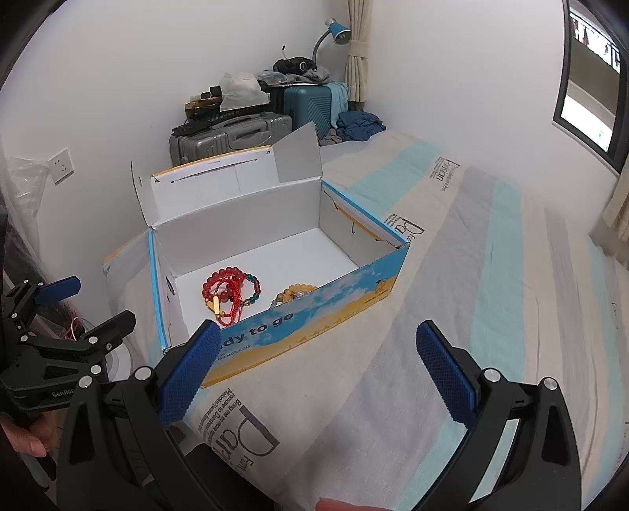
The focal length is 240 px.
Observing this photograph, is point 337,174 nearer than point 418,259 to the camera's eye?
No

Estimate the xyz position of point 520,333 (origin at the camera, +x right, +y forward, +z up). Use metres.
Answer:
(0.418, 0.359, -0.162)

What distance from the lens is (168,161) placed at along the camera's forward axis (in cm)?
76.3

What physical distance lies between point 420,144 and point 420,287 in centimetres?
86.3

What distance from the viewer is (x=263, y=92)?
0.735 m

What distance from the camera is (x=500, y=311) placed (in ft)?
1.317

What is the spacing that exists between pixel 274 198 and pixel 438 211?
500 millimetres

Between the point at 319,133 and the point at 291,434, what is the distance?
1.090 m

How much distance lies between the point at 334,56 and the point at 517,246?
1.229 m

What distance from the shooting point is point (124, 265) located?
413 millimetres

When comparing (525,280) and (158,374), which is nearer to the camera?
(158,374)

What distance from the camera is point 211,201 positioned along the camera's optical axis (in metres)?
0.560

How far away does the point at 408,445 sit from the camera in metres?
0.230

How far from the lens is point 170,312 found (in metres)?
0.263

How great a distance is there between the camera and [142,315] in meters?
0.332

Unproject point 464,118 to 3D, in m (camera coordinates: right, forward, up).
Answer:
(0.677, 0.859, 0.647)

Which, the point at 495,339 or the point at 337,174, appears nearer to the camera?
the point at 495,339

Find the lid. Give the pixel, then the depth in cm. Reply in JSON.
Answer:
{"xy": [214, 181], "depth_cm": 55.5}
